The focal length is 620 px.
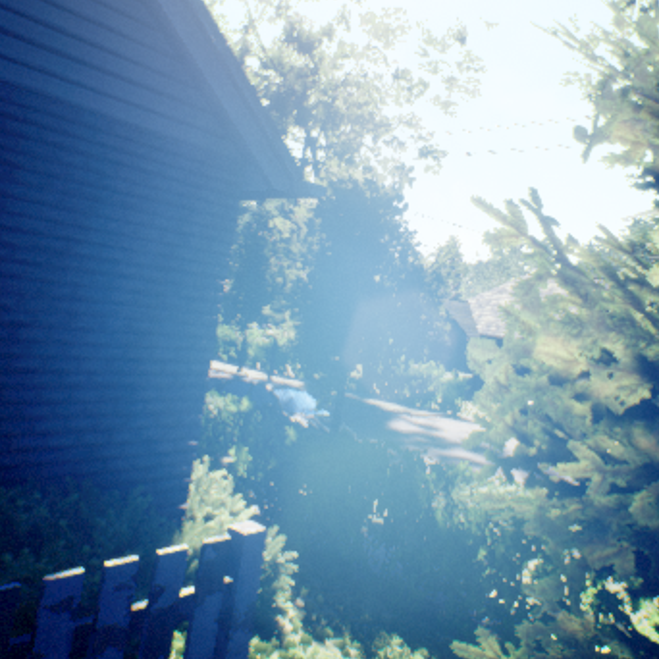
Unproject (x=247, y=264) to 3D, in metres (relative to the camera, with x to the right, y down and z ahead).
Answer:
(-4.04, -3.45, 31.66)

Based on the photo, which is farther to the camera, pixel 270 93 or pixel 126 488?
pixel 270 93

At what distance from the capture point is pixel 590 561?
11.4ft

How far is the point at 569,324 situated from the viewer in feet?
10.2

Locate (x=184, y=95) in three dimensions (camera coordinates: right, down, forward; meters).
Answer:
(-1.35, -2.20, 5.62)

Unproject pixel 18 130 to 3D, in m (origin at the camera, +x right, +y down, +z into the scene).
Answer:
(-2.34, -1.54, 4.73)

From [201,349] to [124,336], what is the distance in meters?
0.80

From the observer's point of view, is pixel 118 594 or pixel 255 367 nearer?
pixel 118 594

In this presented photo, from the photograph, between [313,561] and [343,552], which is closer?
[343,552]

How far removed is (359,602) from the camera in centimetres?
850

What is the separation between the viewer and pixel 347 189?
12.8m

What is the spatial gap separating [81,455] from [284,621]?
2.51 metres

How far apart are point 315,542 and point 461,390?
59.1ft

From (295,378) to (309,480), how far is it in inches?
897

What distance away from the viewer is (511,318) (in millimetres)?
3161

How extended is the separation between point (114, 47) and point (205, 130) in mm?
1077

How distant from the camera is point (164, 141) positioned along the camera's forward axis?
5.57 m

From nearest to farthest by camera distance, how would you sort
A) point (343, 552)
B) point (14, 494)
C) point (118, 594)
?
point (118, 594), point (14, 494), point (343, 552)

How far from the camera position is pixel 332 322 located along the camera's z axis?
1297 cm

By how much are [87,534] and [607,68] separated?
5116 millimetres

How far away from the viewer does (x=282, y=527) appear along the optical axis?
973 cm

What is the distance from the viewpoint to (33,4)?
15.2ft

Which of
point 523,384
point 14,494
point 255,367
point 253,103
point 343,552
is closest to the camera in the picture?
point 523,384
